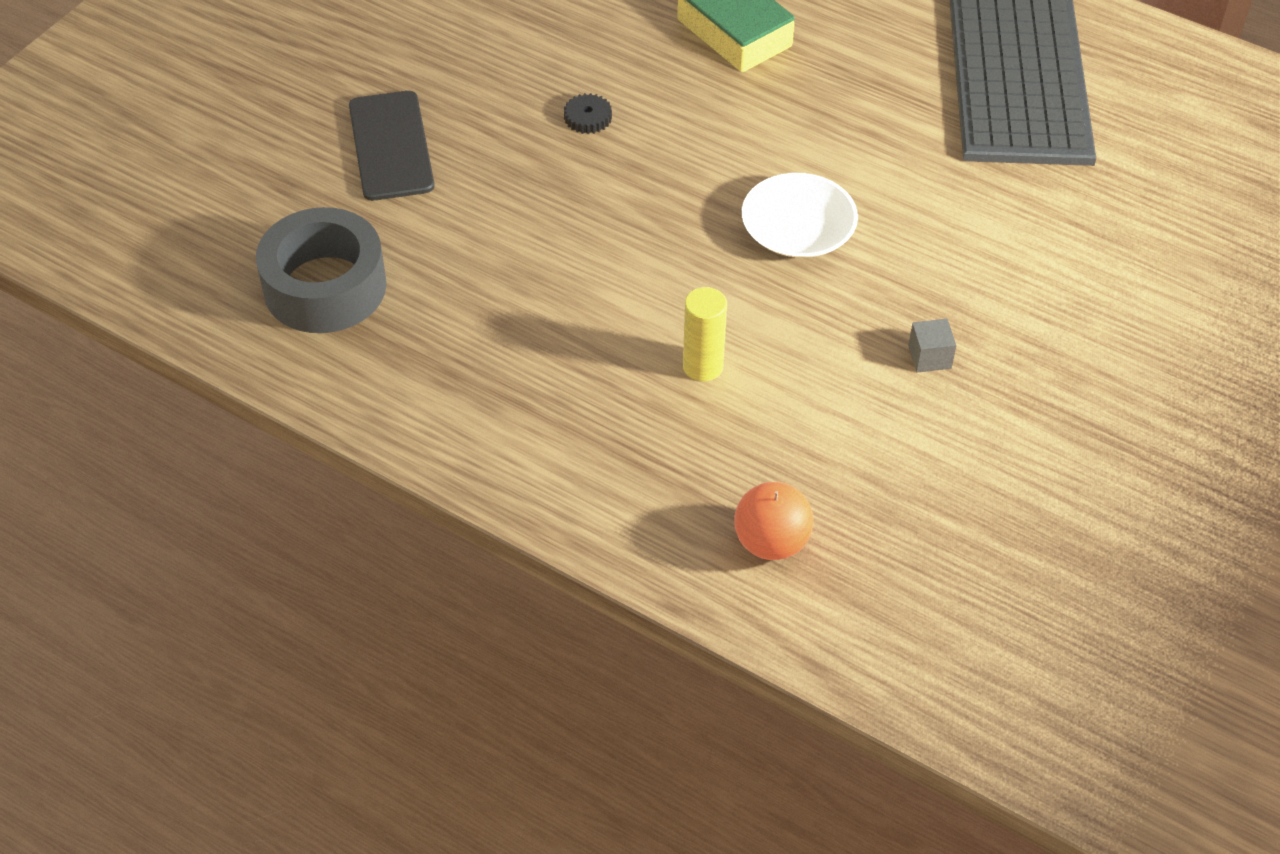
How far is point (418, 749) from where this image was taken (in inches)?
87.63

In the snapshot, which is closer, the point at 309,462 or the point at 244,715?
the point at 244,715

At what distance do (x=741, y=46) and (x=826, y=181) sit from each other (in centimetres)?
19.9

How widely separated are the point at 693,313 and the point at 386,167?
0.402m

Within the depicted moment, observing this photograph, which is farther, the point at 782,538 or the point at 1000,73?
the point at 1000,73

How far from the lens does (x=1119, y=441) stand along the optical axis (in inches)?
65.05

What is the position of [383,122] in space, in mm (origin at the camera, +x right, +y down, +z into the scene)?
(-258, -306, 1886)

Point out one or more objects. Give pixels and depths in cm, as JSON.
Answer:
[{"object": "bowl", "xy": [799, 215], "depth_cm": 181.5}, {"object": "gear", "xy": [587, 113], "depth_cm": 189.1}]

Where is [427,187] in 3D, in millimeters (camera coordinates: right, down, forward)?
(-207, -234, 1831)

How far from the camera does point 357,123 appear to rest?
1885mm

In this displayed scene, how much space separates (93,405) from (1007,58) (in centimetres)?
132.2

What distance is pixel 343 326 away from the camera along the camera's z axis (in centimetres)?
172.5

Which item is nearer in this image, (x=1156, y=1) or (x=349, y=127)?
(x=349, y=127)

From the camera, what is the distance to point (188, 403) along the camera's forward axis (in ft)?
8.355

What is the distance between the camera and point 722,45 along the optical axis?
1948 mm

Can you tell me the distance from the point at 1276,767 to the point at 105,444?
1.616m

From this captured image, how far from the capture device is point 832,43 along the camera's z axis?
6.481ft

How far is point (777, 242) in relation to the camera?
5.881 ft
